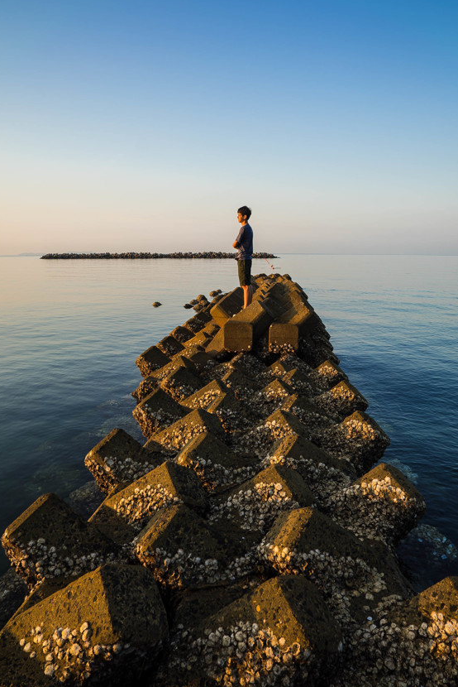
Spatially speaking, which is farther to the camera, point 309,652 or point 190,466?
point 190,466

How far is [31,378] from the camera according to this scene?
567 inches

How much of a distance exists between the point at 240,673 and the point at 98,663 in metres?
0.98

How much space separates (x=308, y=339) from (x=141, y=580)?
9265mm

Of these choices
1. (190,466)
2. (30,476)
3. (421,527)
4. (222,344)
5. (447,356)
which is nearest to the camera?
(190,466)

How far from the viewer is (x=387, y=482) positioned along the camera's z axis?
4.58 meters

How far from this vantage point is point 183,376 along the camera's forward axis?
889cm

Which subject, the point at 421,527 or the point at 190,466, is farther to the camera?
the point at 421,527

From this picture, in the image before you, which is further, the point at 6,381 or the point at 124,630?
the point at 6,381

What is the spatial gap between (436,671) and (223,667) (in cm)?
157

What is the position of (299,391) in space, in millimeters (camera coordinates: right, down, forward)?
(1491, 1025, 8181)

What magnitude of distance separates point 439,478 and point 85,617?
7.61m

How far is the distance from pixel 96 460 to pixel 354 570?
3626 millimetres

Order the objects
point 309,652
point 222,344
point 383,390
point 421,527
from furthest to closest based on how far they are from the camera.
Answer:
1. point 383,390
2. point 222,344
3. point 421,527
4. point 309,652

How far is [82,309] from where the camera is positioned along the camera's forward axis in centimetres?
2989

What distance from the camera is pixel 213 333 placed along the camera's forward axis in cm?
1369

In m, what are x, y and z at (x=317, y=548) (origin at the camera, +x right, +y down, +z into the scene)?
(0.82, 1.89, 3.56)

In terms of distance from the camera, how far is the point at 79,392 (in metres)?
13.0

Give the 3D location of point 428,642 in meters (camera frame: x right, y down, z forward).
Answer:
(1.51, 2.26, 2.90)

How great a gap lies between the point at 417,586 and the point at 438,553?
100 cm

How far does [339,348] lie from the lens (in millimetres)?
20004

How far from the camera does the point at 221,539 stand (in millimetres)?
3832

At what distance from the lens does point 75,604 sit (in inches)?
111
